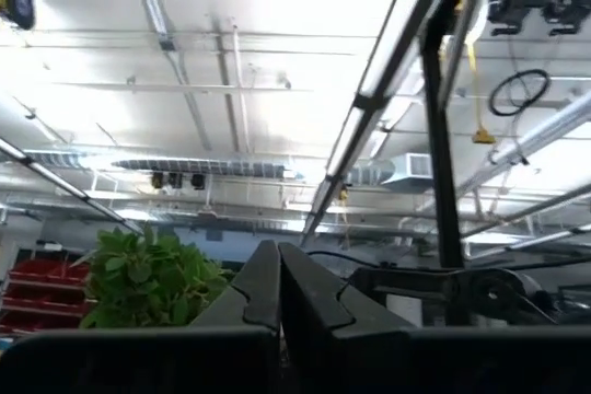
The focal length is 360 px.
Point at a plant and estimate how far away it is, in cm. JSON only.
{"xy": [154, 282], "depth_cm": 38.5}
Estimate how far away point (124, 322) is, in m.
0.406
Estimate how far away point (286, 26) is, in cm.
240.4
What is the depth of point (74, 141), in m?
4.194
